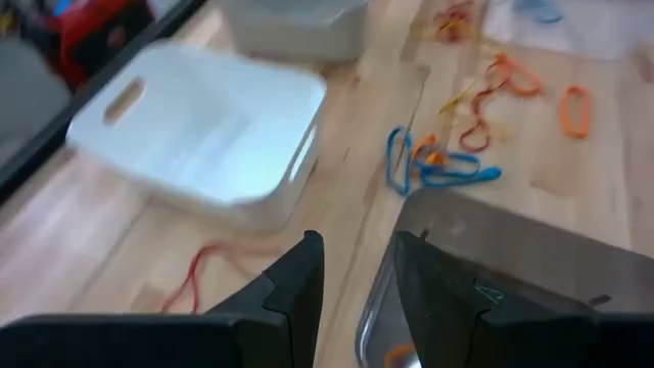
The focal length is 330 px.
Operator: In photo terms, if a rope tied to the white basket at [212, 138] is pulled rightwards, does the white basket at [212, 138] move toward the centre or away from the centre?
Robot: Toward the centre.
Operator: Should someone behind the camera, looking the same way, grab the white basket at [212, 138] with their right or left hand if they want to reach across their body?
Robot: Right.
